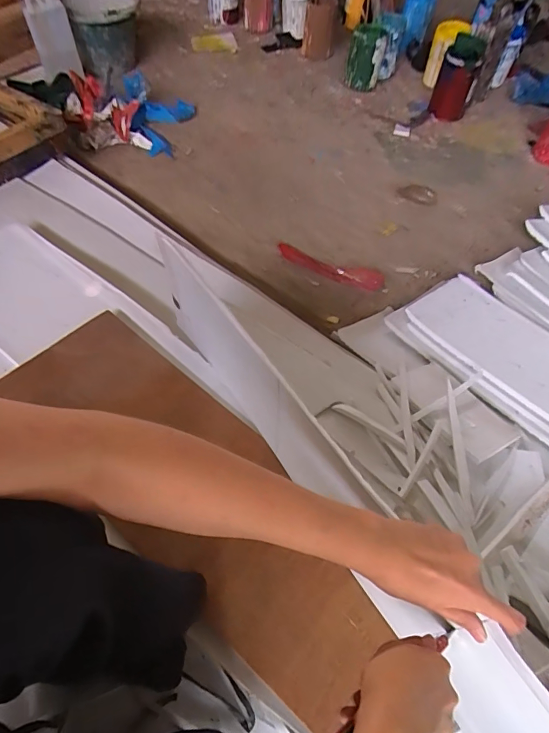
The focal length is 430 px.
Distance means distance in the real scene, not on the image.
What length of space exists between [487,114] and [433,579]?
1.565 meters

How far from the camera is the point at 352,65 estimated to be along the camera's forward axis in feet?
4.880

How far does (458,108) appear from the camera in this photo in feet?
4.702

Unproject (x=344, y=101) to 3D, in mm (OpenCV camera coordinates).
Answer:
(211, -807, 1478)

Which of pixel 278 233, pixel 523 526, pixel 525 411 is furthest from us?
pixel 278 233

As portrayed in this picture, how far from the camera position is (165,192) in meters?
1.173

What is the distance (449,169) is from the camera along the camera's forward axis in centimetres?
125.6

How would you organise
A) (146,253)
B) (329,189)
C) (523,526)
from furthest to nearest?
1. (329,189)
2. (146,253)
3. (523,526)

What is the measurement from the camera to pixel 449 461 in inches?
25.19

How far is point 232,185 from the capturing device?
1143mm

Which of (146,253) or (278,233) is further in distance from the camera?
(278,233)

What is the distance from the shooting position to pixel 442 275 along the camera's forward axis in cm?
102.3

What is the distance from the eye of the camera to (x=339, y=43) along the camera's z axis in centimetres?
184.9

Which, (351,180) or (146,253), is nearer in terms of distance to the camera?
(146,253)

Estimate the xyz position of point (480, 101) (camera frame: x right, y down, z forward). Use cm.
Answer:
(64.7, -82.2, 152.8)

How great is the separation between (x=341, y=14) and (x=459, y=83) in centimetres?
70.1

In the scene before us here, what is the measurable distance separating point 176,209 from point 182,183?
9.6 cm

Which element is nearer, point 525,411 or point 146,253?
point 525,411

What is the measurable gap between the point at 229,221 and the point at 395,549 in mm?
928

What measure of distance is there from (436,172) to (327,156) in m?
0.294

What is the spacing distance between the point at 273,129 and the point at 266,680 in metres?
1.318

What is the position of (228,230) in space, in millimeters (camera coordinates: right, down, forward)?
(-114, -310, 1063)

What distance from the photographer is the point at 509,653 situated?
30.8 centimetres
